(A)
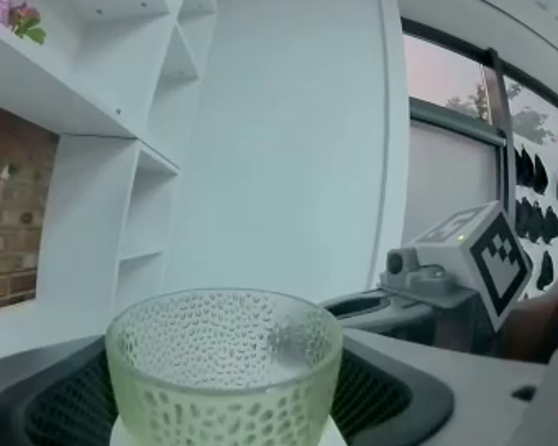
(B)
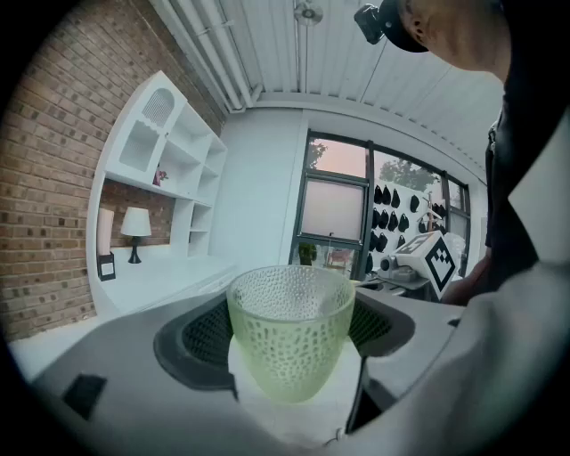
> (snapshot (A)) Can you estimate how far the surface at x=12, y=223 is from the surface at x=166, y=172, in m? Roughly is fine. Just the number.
0.45
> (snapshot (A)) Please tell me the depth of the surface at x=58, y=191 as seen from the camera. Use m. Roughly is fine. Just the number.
0.41
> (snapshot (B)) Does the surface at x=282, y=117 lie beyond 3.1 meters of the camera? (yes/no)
no
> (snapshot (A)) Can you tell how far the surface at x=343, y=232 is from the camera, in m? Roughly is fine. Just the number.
0.93
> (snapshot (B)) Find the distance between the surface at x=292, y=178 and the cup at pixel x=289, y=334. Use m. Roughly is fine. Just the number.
1.44
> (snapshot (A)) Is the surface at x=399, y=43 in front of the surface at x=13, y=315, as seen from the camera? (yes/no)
no
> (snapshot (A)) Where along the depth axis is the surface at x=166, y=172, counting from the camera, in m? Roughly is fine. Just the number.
0.69
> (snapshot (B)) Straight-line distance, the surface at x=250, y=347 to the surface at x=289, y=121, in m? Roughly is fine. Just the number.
1.93
